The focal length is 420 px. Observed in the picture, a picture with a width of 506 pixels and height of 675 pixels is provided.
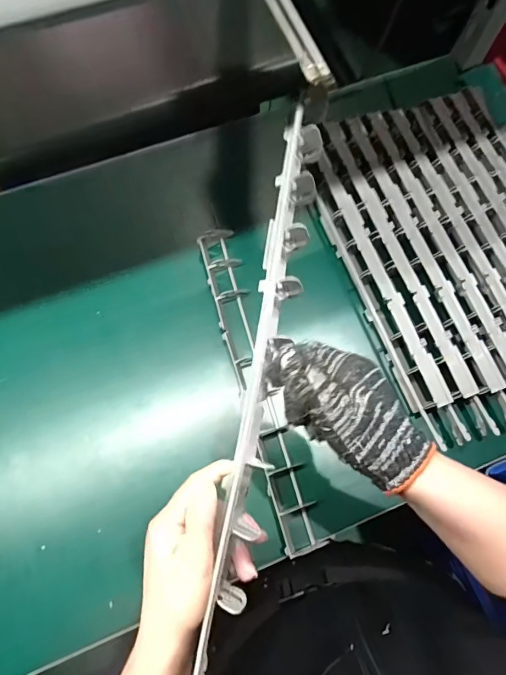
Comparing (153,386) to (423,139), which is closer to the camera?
(153,386)

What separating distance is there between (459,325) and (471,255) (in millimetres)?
100

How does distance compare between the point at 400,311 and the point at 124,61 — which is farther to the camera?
the point at 124,61

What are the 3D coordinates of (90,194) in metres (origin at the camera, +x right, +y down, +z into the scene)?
(-0.256, -0.226, 0.672)

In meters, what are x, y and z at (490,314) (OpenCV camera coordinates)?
(0.296, -0.029, 0.522)

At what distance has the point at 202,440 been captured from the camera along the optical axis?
20.07 inches

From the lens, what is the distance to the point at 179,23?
637mm

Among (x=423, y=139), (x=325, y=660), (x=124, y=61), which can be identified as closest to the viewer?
(x=325, y=660)

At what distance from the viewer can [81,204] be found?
26.50 inches

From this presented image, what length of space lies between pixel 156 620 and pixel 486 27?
0.86m

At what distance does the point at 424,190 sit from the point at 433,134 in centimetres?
9.8

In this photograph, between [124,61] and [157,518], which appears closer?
[157,518]

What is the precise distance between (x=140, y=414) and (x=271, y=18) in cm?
68.5

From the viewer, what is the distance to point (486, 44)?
2.176 feet

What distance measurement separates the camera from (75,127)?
72.5cm

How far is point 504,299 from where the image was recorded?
527mm

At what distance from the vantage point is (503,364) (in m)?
0.50

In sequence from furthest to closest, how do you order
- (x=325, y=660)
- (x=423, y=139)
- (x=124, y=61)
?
(x=124, y=61)
(x=423, y=139)
(x=325, y=660)

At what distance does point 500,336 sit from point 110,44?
0.71 m

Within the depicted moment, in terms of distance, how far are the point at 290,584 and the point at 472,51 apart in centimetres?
81.5

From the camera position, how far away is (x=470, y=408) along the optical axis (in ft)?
1.71

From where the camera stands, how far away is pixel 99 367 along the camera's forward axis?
1.782 feet

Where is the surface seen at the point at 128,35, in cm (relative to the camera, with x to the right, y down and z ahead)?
(-19.1, -46.4, 65.9)
